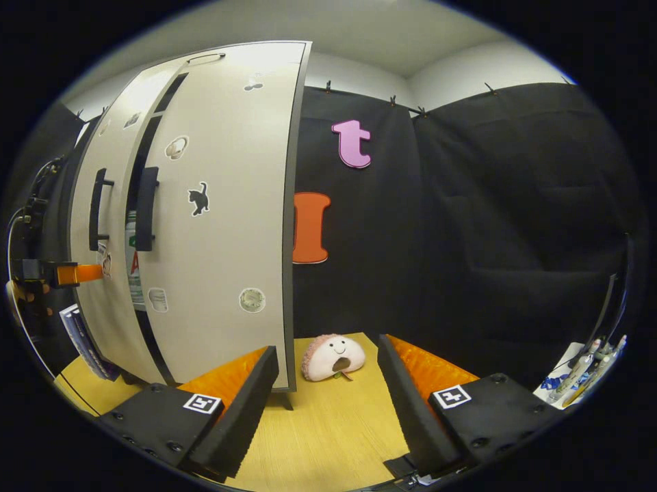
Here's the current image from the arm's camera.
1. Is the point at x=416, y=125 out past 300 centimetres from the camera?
No
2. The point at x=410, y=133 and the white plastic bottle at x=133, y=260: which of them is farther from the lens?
The point at x=410, y=133
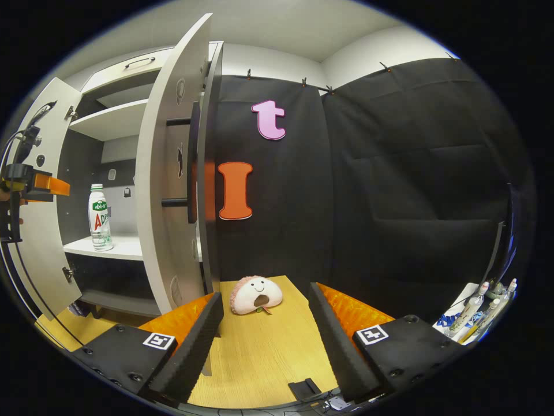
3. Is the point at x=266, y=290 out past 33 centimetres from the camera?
Yes
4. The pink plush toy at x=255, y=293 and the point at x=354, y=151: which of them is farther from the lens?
The point at x=354, y=151
